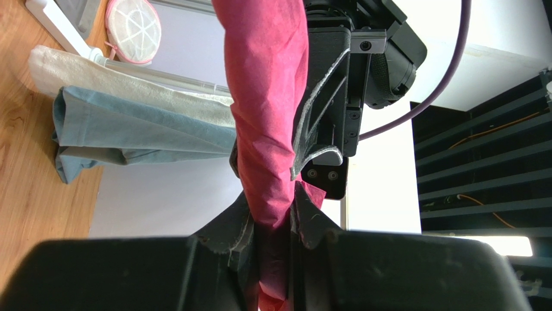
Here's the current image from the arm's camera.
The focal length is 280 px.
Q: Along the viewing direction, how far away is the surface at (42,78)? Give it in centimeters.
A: About 36.4 cm.
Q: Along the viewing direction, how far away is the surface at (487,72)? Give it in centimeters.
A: About 196.5 cm.
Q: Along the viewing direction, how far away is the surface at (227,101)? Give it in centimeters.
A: About 41.5 cm.
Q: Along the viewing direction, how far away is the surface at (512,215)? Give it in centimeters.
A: About 192.0 cm.
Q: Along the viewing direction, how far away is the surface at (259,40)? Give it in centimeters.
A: About 7.1 cm.
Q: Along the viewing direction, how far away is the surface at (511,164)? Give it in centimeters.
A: About 200.7 cm.
